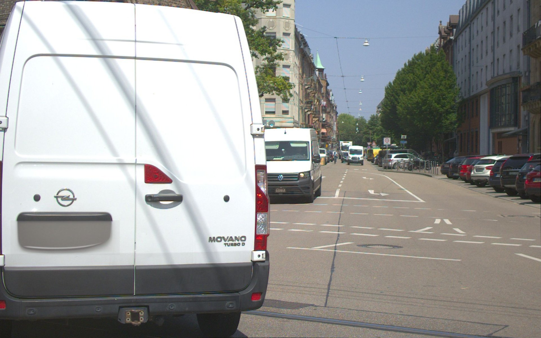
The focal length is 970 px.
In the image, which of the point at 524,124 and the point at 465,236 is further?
the point at 524,124

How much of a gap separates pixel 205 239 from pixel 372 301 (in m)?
3.71

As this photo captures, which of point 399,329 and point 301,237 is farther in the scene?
point 301,237

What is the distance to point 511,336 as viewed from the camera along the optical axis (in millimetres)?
8072

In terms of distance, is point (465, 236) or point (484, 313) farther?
point (465, 236)

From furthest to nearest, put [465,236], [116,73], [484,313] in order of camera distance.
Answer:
[465,236] → [484,313] → [116,73]

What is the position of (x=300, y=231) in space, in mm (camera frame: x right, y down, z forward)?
(626, 1304, 19251)

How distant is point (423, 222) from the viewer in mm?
22756

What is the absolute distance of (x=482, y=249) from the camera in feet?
53.9

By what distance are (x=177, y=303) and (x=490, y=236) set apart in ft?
46.1

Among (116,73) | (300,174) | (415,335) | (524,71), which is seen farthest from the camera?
(524,71)

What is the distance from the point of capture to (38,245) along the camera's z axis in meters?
6.26

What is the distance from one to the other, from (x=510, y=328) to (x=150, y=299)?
11.9 feet

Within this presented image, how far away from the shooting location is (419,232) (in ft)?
65.4

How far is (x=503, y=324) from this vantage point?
342 inches

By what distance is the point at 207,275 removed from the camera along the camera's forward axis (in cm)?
652

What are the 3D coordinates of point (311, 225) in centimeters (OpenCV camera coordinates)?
(93, 128, 2095)

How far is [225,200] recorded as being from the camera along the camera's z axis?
21.8ft

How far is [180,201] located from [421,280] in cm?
609

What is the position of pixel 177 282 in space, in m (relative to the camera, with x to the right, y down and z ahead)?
(-0.61, 0.78, 6.46)

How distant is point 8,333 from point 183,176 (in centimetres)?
154

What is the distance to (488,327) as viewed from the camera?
333 inches

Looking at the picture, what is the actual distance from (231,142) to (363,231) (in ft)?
43.1
